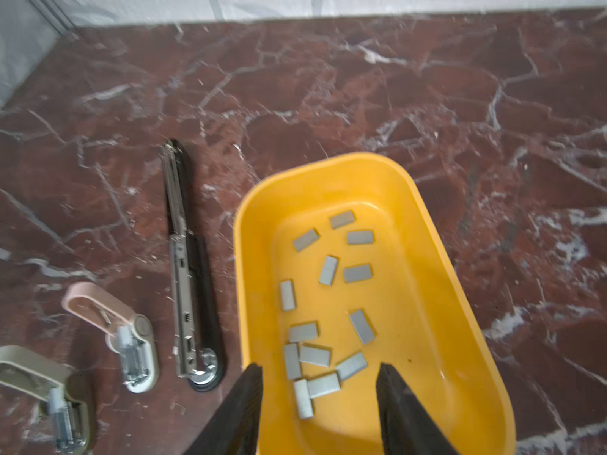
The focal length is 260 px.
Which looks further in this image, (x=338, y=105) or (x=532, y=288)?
(x=338, y=105)

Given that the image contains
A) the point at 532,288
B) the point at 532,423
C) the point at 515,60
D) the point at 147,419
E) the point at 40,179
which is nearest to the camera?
the point at 532,423

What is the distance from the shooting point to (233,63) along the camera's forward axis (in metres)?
0.443

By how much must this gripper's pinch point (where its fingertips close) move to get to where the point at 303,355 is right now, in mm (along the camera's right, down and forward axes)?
(-4, 58, 141)

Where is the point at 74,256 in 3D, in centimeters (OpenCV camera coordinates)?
(-28.7, 3.4, 33.9)

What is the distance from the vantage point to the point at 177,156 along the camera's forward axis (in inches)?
13.38

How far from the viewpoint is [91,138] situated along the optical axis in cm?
42.7

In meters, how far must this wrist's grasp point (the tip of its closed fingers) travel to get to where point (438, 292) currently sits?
0.152

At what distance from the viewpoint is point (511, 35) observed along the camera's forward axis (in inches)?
14.10

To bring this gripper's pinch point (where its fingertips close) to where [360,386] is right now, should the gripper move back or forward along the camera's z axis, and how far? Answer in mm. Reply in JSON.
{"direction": "forward", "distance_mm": 125}

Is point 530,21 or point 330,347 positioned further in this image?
point 530,21

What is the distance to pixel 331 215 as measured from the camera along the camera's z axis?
0.962 feet

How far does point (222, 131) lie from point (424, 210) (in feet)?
0.995

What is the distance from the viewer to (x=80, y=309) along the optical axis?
239 millimetres

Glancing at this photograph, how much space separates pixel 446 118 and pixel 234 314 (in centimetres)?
33.8

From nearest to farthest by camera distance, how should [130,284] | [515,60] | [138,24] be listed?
[130,284], [515,60], [138,24]

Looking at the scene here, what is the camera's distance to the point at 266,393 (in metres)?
0.197

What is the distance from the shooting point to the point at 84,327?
29.7 cm

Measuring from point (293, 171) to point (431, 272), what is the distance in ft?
0.495

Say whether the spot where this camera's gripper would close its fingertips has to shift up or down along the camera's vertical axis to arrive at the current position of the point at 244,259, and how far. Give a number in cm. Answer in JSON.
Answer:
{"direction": "up", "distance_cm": 2.5}

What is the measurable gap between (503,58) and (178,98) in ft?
1.606

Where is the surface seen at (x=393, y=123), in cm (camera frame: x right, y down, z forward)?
(12.0, -12.8, 33.3)

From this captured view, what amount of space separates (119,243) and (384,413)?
14.20 inches

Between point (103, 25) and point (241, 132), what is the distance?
0.522 meters

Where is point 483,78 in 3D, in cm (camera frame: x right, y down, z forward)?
(24.5, -19.0, 33.6)

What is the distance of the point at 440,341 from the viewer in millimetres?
213
